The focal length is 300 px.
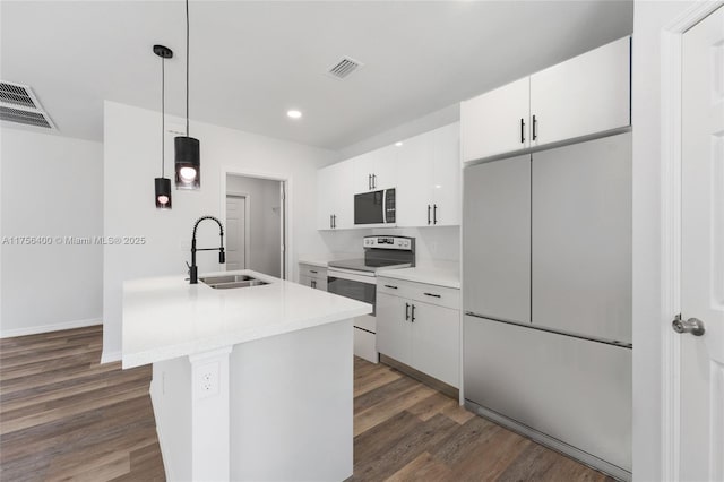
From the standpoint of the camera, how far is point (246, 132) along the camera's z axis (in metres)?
3.86

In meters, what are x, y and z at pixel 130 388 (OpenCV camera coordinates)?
(-1.97, 1.26, 2.59)

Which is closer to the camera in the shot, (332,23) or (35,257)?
(332,23)

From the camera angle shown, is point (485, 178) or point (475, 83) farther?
point (475, 83)

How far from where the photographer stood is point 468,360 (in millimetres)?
2229

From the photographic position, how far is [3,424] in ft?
6.81

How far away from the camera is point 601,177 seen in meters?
1.62

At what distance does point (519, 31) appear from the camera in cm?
196

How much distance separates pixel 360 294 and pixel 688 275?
2.46m

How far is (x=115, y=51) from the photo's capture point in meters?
2.17

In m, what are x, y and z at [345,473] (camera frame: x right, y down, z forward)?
(-0.08, 1.20, 1.57)

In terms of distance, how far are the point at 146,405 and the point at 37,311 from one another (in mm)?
3220

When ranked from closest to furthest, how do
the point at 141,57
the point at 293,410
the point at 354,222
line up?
the point at 293,410 → the point at 141,57 → the point at 354,222

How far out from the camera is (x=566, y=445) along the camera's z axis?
175 centimetres

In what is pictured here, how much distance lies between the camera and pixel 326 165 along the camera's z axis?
15.3ft

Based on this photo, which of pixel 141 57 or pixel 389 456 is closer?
pixel 389 456

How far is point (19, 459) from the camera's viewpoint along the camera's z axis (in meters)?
1.74

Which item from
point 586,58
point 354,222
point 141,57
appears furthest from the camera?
point 354,222

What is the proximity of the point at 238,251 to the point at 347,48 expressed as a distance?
15.1ft

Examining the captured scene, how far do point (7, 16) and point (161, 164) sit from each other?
61.2 inches

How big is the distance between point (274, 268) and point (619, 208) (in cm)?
555

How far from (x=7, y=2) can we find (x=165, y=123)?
1589 mm

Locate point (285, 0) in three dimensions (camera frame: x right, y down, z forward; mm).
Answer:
(-424, -1336, 1690)
